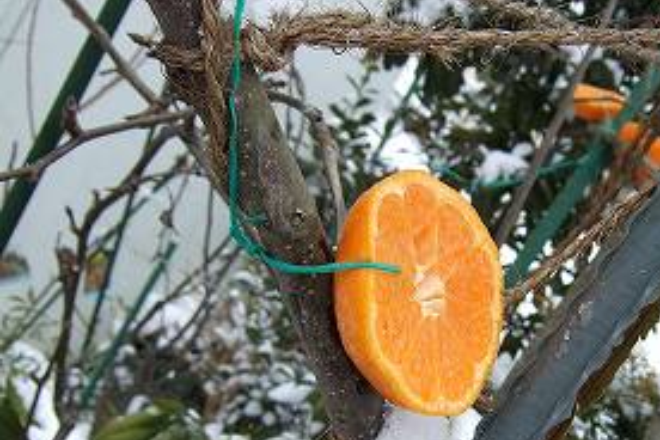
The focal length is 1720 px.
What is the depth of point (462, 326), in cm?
46.7
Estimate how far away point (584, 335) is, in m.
0.468
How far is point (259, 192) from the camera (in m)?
0.446
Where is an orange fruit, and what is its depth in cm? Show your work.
Pixel: (424, 300)
Edge pixels: (402, 173), (436, 414)
Apparent span = sqrt((436 - 402)^2 + (414 - 173)^2) = 243 px
True span: about 6.5 cm
Depth = focal length * true span / apparent span = 1720 * 6.5 / 243 = 46.0 cm
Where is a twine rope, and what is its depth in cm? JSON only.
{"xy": [460, 39], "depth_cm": 43.5}
